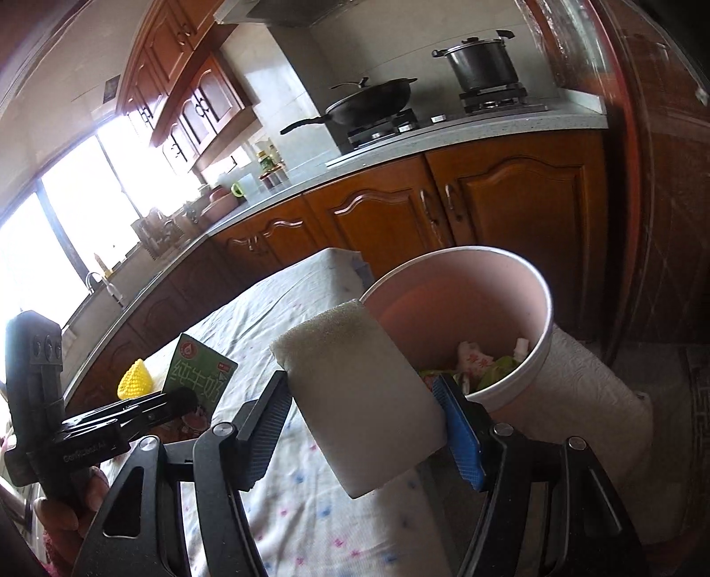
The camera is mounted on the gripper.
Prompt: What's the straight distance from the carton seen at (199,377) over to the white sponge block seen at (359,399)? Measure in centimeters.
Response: 13.1

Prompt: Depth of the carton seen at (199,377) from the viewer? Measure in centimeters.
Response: 16.4

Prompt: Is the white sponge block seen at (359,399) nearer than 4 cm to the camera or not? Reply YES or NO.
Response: NO

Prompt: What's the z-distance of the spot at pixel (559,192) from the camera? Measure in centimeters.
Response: 47.2

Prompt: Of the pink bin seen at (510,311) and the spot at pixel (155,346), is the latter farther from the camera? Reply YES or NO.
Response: YES

